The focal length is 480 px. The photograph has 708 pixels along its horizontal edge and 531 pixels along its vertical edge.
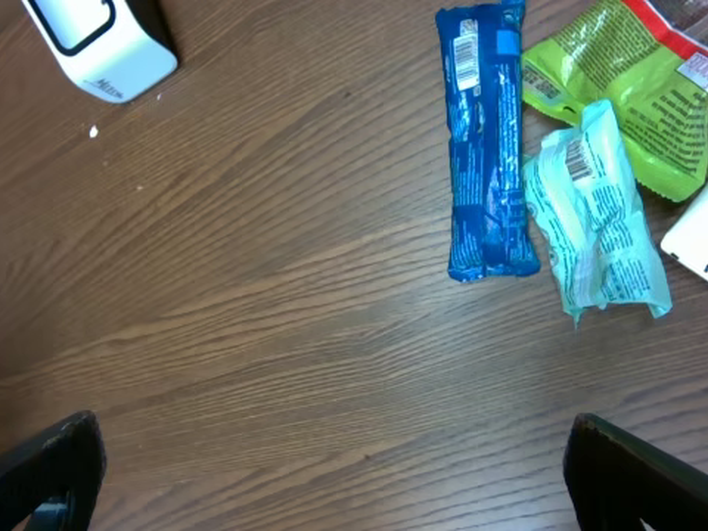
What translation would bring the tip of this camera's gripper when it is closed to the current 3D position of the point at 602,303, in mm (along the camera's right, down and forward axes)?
(158, -11, 207)

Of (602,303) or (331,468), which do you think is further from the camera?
(331,468)

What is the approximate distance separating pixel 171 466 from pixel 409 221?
1.100 feet

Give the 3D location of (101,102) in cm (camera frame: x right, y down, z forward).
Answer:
(-25.9, -16.6, 47.3)

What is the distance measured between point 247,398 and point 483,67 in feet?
1.090

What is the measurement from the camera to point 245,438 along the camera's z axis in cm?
43.4

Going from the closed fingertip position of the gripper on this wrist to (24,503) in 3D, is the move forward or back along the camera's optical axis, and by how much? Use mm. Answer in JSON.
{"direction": "back", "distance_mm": 25}

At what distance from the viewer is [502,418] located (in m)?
0.359

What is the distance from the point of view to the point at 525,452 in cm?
35.4

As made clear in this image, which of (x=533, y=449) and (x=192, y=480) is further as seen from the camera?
(x=192, y=480)

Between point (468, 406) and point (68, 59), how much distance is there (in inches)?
17.40

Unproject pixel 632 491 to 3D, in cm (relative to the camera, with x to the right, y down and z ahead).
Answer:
(4.4, 3.6, 7.7)

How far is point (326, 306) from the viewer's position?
40.2cm

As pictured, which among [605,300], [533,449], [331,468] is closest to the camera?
[605,300]

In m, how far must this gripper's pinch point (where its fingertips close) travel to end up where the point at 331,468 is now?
0.342

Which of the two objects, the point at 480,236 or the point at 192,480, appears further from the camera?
the point at 192,480

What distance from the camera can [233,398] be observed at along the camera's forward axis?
1.432 ft

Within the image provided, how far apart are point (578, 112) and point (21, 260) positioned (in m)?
0.571

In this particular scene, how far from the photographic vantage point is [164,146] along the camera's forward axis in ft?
1.476

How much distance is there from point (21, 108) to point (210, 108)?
0.256m

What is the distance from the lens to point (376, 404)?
391 millimetres

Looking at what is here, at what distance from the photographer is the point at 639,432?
1.079 ft

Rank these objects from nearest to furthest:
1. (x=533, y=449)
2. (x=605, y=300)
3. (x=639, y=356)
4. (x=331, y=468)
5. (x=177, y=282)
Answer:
(x=605, y=300) → (x=639, y=356) → (x=533, y=449) → (x=331, y=468) → (x=177, y=282)

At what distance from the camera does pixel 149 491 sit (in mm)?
476

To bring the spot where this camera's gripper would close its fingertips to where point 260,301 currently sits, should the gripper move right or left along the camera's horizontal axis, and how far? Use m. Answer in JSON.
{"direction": "left", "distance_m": 0.079}

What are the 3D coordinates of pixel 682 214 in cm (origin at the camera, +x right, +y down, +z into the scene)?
(21.0, -3.3, 31.5)

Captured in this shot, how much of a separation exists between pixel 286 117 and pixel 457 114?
148mm
